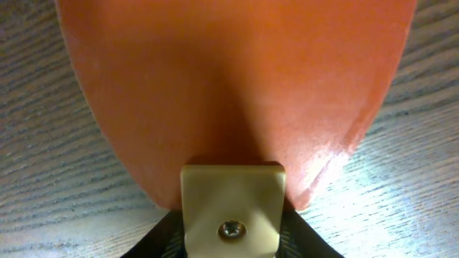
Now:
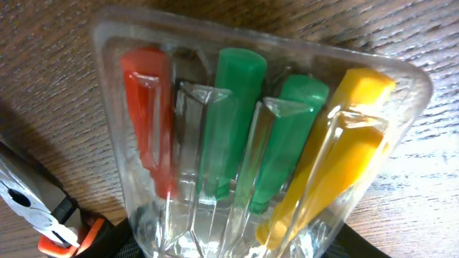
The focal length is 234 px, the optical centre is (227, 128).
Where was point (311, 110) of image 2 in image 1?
out of view
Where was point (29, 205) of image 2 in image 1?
out of view
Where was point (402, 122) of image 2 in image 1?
out of view
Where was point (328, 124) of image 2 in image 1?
out of view
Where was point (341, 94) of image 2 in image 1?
out of view
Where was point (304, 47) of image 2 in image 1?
out of view
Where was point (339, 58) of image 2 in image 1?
out of view
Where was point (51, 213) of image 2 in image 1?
out of view
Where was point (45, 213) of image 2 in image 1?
out of view
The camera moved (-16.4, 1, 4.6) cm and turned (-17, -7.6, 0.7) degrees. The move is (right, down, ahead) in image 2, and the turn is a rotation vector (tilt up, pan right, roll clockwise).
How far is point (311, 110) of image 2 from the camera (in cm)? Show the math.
In image 1: out of view, so can't triangulate
Estimated depth ≈ 6.1 cm
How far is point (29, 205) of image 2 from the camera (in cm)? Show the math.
In image 1: out of view, so can't triangulate
Estimated depth ≈ 9.9 cm
